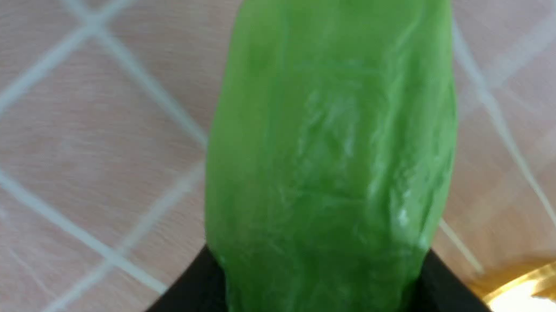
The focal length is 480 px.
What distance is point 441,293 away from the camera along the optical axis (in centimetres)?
8.8

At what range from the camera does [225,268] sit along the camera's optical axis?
0.096 m

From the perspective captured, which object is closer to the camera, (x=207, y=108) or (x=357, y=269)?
(x=357, y=269)

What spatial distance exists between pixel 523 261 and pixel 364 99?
157mm

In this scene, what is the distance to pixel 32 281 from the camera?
5.12 inches

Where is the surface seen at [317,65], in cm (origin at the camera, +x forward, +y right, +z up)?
(8.0, 0.7, 1.5)

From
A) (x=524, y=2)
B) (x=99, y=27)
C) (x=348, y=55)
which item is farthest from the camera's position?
(x=524, y=2)

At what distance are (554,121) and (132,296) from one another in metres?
0.158

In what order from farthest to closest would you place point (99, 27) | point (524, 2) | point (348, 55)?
1. point (524, 2)
2. point (99, 27)
3. point (348, 55)

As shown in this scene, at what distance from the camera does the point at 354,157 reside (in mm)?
79

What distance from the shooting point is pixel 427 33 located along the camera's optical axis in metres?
0.080

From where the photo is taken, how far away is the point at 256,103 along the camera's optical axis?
0.280 feet

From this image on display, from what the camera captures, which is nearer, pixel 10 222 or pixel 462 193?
pixel 10 222

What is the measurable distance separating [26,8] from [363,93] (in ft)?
0.253

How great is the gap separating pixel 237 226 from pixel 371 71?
0.036m

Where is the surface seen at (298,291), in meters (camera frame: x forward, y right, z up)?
(0.084, 0.004, -0.023)

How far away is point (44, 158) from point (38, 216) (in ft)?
0.051

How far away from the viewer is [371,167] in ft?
0.260

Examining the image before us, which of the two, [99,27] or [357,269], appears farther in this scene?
[99,27]

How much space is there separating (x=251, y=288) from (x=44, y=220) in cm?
6.6

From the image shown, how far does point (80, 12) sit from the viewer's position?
0.365 feet

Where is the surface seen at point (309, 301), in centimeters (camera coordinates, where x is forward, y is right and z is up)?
(8.4, 0.5, -2.5)

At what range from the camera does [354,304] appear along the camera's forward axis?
84mm
